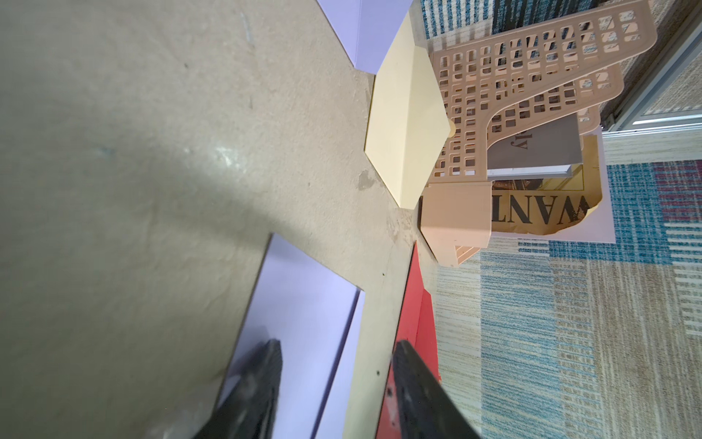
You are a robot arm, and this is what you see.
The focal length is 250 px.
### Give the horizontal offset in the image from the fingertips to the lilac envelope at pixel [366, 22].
Just about 1.9 cm to the right.

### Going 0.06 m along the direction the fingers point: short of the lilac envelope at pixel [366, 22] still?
yes

